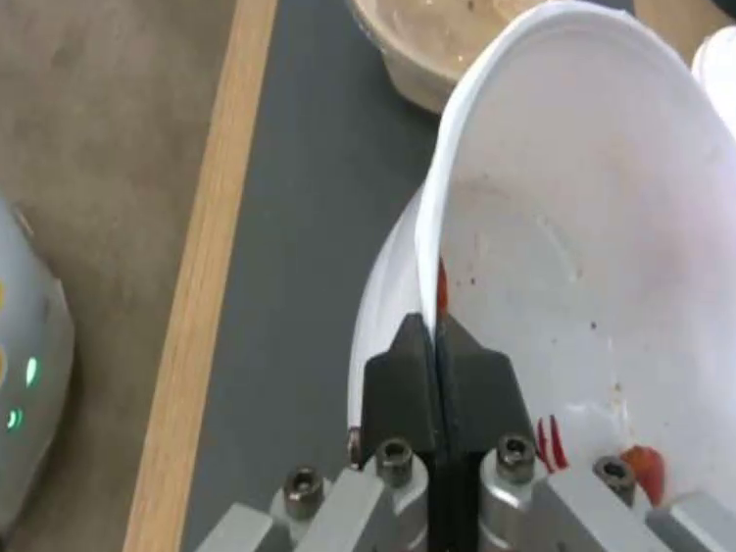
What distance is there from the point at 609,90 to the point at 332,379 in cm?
21.6

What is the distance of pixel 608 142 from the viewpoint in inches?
8.61

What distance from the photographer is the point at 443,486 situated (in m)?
0.10

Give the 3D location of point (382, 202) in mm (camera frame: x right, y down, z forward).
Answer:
(12, -44, 387)

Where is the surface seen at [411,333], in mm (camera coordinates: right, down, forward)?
(12, 12, 129)

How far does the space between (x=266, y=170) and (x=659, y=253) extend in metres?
0.27

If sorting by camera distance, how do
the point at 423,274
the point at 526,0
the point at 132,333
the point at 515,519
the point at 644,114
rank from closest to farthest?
the point at 515,519, the point at 423,274, the point at 644,114, the point at 526,0, the point at 132,333

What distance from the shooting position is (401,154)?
40.6cm

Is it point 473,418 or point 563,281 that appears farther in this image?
point 563,281

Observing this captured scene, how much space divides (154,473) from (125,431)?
2.776 feet

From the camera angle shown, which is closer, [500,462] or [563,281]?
[500,462]

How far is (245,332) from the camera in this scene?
332mm

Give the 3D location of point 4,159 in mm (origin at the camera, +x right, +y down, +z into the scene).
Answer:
(-850, -204, 1155)

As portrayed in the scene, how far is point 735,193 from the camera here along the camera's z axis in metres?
0.21

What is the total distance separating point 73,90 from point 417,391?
140.4 cm

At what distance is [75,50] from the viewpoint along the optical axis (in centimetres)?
127.4

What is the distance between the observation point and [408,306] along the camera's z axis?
0.15 meters

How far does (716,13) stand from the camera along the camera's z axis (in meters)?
0.59

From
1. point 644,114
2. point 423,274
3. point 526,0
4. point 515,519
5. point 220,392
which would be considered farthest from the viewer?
point 526,0

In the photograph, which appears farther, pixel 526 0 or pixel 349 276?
pixel 526 0

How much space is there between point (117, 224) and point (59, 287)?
0.784 feet

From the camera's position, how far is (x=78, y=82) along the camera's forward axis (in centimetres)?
124.7

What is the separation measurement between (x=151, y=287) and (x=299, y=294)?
0.90 m
